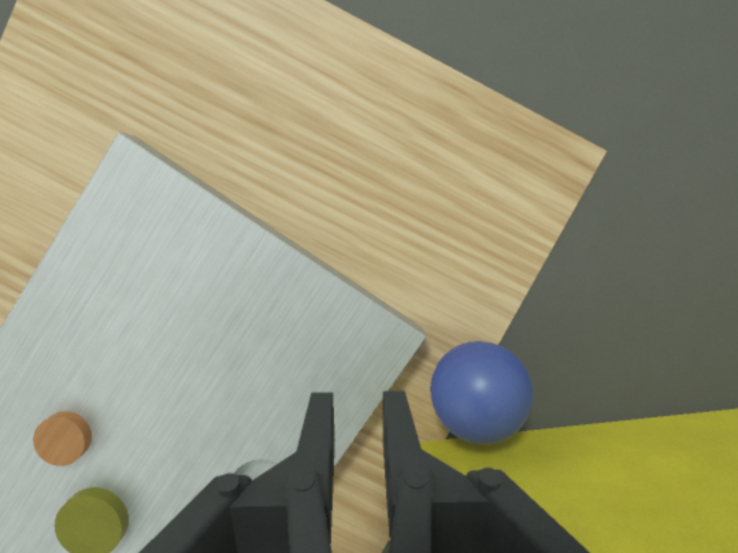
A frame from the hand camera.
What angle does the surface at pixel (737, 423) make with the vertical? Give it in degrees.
0
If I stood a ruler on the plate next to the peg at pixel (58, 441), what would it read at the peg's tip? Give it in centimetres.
0.6
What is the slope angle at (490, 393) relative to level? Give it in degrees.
20
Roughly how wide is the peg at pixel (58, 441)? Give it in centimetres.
2.3
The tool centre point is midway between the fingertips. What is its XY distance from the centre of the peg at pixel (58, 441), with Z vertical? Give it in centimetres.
14.4
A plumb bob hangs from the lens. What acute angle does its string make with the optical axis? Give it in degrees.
9
